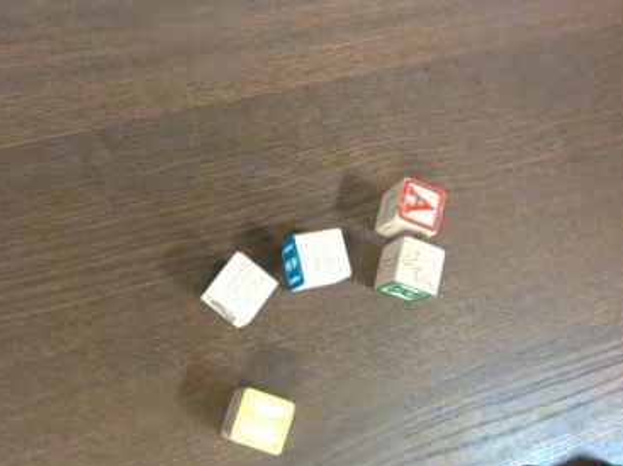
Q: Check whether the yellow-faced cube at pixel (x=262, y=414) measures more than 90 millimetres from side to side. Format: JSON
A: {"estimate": false}
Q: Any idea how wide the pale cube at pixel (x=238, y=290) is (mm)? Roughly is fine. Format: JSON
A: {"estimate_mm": 29}
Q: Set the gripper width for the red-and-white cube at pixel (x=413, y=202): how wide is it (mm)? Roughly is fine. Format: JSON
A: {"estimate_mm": 39}
